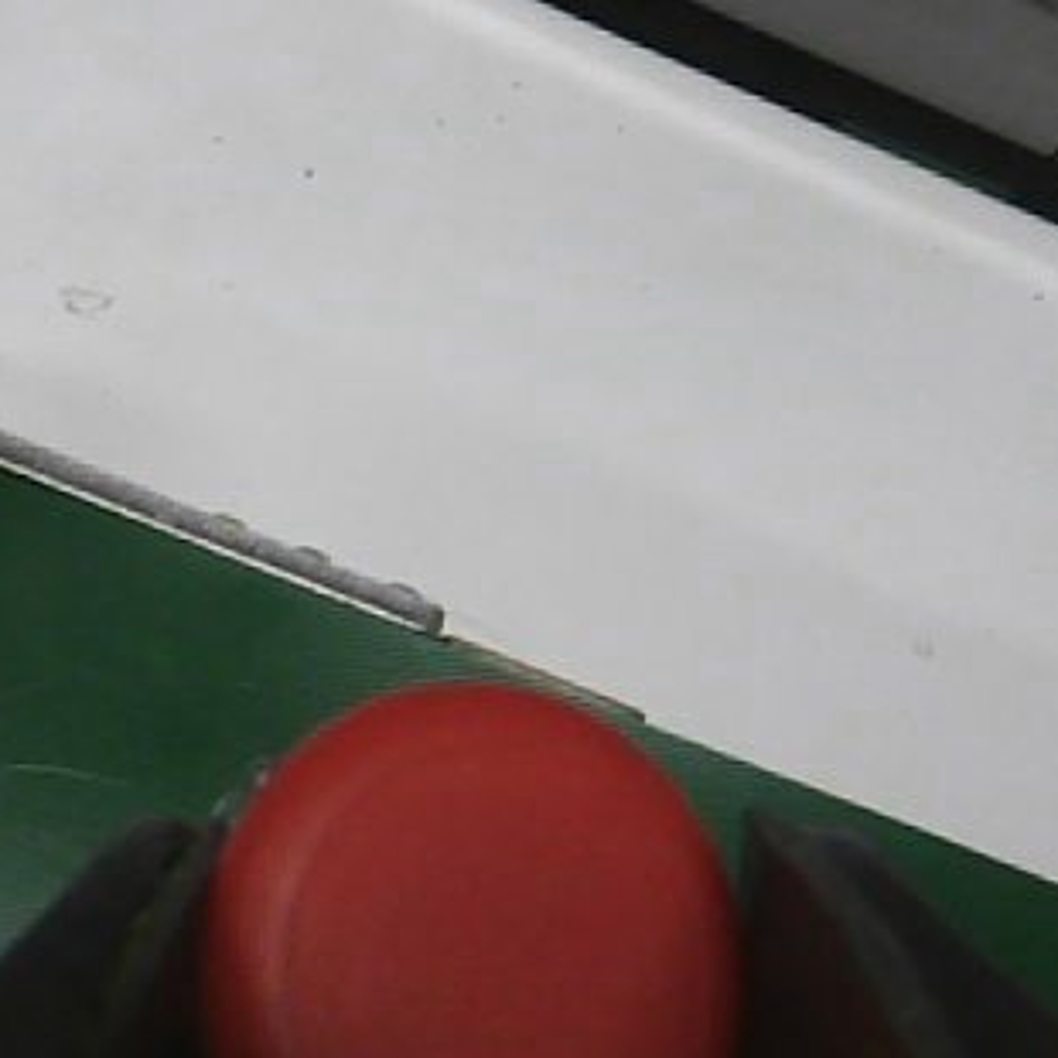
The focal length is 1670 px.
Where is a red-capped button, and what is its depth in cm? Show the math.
Location: (469, 950)
Endpoints: (206, 981), (738, 981)
Size in the image = 738 - 206 = 532 px
Physical size: about 3.6 cm
Distance = focal length * physical size / size in the image = 1670 * 3.6 / 532 = 11.3 cm
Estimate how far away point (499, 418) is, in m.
0.339
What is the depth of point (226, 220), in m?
0.342
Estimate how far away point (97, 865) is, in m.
0.109
